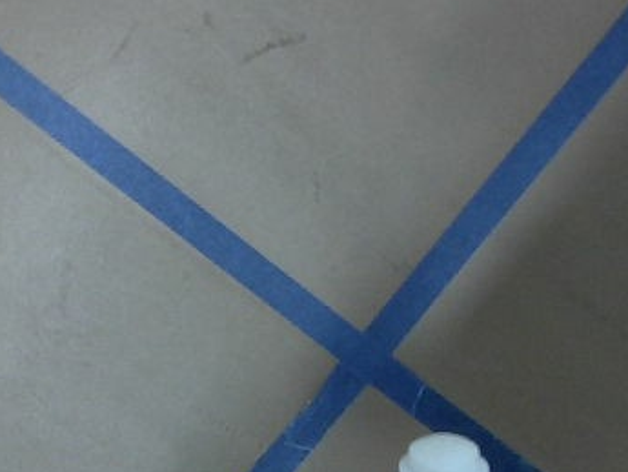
Pixel (15, 460) is how far from the camera?
=> 24.4cm
Estimate the real-world distance between pixel (486, 95) and pixel (314, 132).
=> 4.6cm
how far between pixel (15, 460) and pixel (60, 143)
=> 9.1cm
What depth would a depth sensor at the camera report for pixel (588, 225)?
=> 22.2cm
At what distance from the camera does pixel (466, 407) appear?
=> 23.3cm
In this picture, how far from the camera is pixel (486, 95)?
=> 21.9cm
Find the distance between pixel (232, 71) and the camera.
=> 22.3cm
